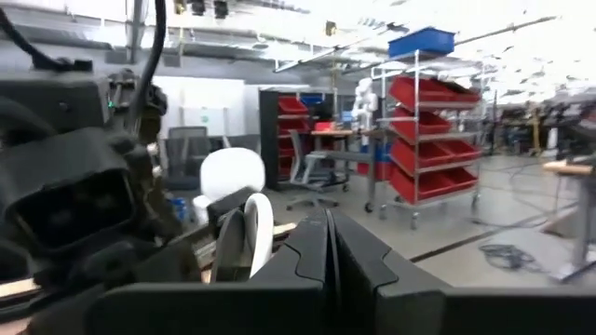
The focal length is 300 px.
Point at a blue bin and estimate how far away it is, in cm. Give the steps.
Location: (431, 40)
Opposite edges: (390, 43), (454, 40)
Size in pixels = sqrt((454 - 390)**2 + (43 - 40)**2) = 64 px
Actual size ~ 60.2 cm
Distance from the camera = focal length * actual size / size in pixels = 300 * 60.2 / 64 = 282.2 cm
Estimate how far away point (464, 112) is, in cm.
332.1
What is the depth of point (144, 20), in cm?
343.0
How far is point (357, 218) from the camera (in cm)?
338.2
